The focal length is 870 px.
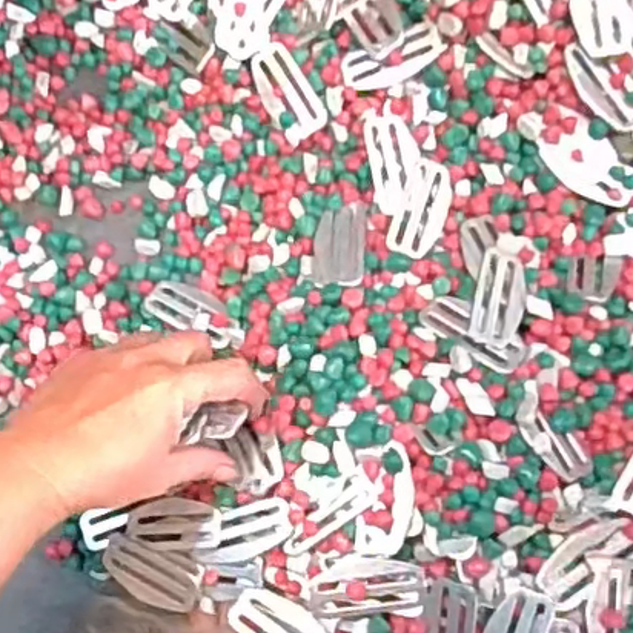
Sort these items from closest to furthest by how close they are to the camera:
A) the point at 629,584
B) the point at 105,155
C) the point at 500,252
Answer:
the point at 629,584
the point at 500,252
the point at 105,155

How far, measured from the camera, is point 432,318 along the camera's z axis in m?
0.482

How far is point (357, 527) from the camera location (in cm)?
44.2

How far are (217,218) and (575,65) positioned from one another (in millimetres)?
221

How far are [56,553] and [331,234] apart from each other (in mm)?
245

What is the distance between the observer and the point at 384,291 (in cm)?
49.2

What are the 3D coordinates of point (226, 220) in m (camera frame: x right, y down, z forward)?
(-0.054, -0.057, 0.526)

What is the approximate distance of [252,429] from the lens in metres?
0.468

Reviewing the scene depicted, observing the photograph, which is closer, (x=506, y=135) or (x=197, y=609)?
(x=197, y=609)

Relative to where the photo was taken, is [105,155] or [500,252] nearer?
[500,252]

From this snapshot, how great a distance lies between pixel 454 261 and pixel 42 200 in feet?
0.831

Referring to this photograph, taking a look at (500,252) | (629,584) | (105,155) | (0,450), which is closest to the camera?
(0,450)

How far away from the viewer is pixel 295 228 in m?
0.514

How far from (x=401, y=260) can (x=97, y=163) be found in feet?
0.645

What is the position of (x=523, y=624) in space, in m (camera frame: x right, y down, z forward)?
(0.104, 0.155, 0.432)

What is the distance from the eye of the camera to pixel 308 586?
1.473 ft

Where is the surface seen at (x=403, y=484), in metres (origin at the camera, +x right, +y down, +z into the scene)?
(0.044, 0.086, 0.440)

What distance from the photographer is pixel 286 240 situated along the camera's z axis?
515 mm

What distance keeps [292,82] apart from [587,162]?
0.178 metres

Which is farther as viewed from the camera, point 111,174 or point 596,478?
point 111,174

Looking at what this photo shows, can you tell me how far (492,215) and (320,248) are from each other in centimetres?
10.0

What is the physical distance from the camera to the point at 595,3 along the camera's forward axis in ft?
1.635

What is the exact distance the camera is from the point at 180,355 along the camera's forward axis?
1.465 ft
